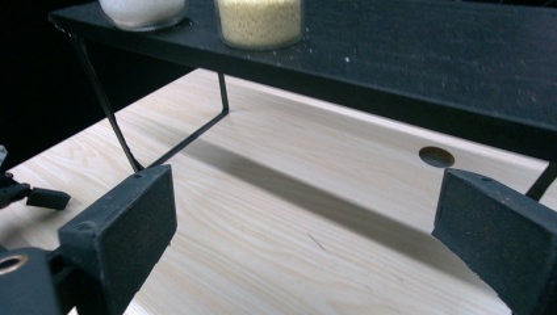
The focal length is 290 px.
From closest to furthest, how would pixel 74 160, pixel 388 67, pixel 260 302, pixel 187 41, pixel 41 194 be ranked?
1. pixel 388 67
2. pixel 187 41
3. pixel 260 302
4. pixel 41 194
5. pixel 74 160

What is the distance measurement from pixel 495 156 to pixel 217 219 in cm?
41.2

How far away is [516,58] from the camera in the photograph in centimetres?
16.0

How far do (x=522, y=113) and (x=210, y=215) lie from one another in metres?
0.315

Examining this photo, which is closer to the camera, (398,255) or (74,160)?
(398,255)

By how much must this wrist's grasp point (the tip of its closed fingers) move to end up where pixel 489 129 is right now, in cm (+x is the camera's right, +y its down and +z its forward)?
(8.2, -1.9, 0.9)

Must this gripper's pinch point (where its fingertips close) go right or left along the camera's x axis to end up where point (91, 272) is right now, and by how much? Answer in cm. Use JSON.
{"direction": "left", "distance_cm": 4.7}

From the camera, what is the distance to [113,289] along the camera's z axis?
60 mm

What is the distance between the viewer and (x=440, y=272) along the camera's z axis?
0.291 meters

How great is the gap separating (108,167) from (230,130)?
19.6 centimetres

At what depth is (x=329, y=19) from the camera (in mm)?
228

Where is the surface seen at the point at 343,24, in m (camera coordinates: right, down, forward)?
(0.050, -0.102, 0.217)

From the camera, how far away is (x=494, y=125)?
120mm

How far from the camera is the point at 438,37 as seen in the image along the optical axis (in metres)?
0.189

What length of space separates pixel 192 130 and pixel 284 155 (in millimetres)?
174

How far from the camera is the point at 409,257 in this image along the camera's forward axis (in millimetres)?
304

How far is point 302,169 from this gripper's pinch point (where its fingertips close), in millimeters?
302

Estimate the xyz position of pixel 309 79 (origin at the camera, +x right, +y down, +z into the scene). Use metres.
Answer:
(0.017, -0.043, 0.158)

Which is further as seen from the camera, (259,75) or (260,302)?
(260,302)

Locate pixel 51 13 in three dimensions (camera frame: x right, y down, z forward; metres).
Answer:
(-0.219, -0.139, 0.275)

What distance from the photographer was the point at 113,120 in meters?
0.345

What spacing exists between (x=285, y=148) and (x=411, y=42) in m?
0.283

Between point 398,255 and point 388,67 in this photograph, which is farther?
point 398,255

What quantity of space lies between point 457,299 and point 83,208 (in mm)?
444

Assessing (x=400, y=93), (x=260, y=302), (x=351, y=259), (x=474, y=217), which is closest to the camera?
(x=474, y=217)

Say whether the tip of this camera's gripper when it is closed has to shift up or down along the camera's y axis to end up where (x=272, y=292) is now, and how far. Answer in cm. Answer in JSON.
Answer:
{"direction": "down", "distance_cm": 12.7}

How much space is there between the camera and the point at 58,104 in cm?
103.1
